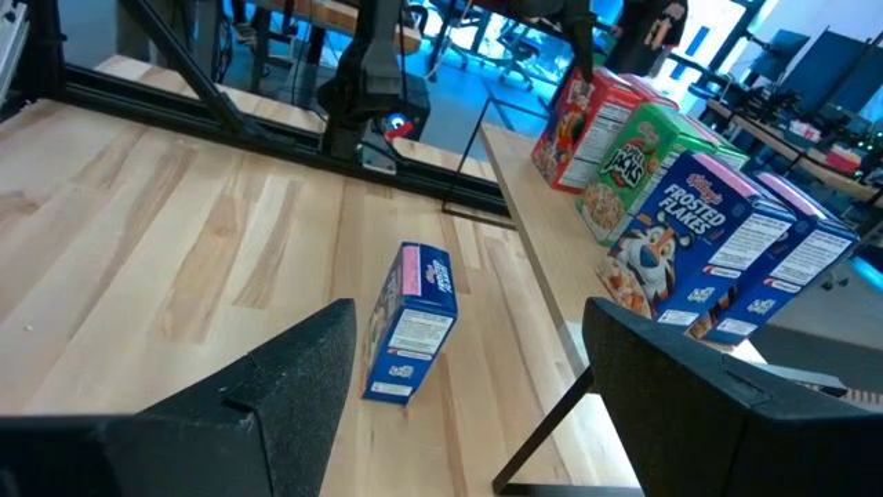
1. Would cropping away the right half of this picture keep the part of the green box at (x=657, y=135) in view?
No.
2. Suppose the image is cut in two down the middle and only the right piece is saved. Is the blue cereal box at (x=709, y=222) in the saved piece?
Yes.
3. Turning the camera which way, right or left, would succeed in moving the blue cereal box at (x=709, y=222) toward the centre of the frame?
Right.
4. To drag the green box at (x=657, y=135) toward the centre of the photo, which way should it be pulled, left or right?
Left.
